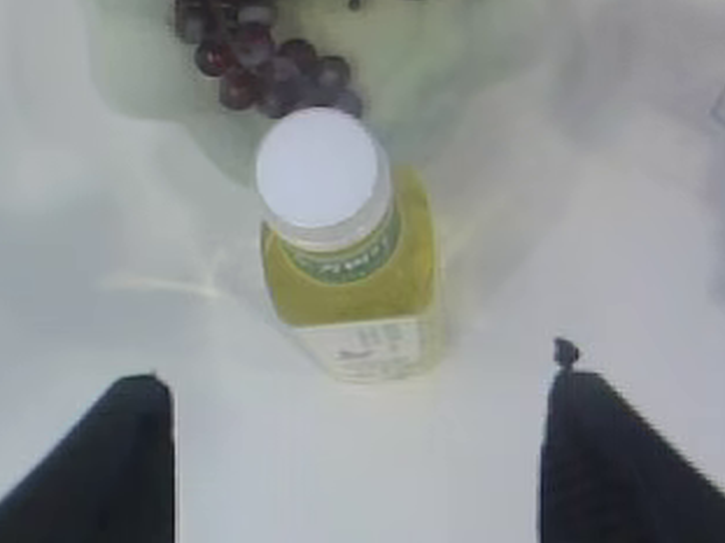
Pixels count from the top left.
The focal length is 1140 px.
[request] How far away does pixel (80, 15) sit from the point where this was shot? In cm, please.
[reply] 59.2
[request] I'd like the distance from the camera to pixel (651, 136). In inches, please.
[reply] 21.4
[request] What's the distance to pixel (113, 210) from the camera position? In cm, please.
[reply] 56.3
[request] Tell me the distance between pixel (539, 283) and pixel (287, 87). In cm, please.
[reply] 14.9
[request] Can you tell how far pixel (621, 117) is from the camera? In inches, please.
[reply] 21.6
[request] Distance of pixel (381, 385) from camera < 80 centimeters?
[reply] Yes.
